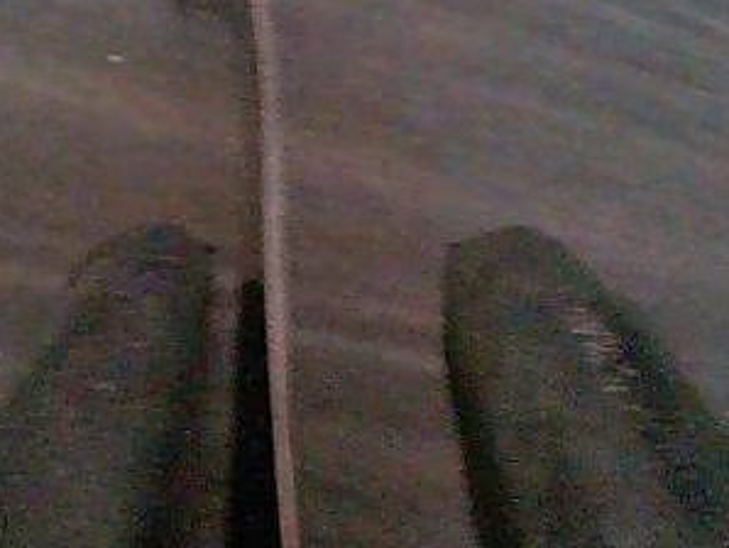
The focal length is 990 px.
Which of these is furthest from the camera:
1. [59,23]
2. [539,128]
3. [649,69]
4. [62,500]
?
[649,69]

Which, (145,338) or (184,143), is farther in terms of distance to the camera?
(184,143)

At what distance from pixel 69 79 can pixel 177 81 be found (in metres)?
0.01

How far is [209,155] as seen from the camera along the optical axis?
0.11 meters

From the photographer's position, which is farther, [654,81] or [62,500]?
[654,81]

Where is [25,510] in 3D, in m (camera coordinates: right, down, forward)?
(-0.022, 0.016, 0.063)

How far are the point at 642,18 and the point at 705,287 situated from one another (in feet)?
0.18

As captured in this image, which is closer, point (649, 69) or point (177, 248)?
point (177, 248)

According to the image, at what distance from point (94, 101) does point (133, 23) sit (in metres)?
0.01

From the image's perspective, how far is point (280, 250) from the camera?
0.11 meters

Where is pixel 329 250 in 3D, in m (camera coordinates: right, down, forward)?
(-0.004, -0.003, 0.112)

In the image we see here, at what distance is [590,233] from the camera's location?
0.448ft

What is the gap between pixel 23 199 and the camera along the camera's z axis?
9.6 cm

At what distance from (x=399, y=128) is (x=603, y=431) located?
6.7cm

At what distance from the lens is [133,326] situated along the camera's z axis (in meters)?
0.08

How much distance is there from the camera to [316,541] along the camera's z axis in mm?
89

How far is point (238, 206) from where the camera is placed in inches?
4.28

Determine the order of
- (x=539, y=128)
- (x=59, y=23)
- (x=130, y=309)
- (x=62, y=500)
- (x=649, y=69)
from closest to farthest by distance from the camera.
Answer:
(x=62, y=500)
(x=130, y=309)
(x=59, y=23)
(x=539, y=128)
(x=649, y=69)

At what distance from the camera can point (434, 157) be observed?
129mm

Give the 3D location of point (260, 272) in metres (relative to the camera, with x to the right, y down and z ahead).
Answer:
(-0.011, 0.000, 0.105)

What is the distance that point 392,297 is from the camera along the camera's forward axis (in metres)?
0.11

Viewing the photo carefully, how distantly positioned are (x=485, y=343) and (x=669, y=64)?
0.10 m
